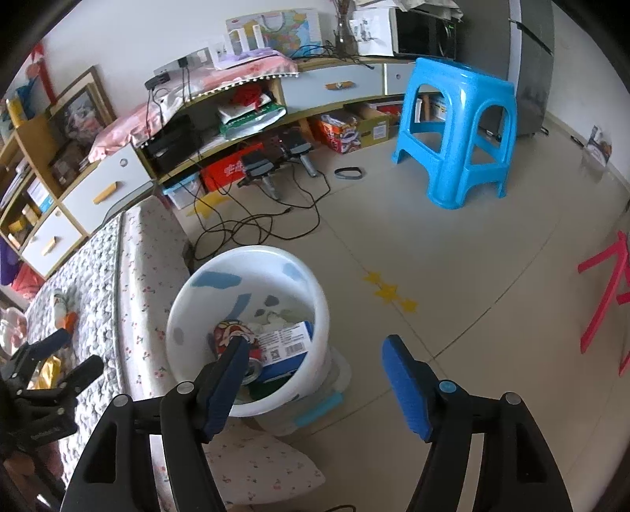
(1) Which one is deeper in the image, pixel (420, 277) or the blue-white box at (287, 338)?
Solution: Pixel (420, 277)
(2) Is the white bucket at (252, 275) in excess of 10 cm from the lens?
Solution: Yes
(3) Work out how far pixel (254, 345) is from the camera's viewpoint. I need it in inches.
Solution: 11.8 in
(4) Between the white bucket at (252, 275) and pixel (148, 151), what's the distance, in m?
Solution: 0.726 m
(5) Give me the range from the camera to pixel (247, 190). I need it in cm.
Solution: 85.2 cm
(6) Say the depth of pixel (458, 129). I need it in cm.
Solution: 50.4 cm
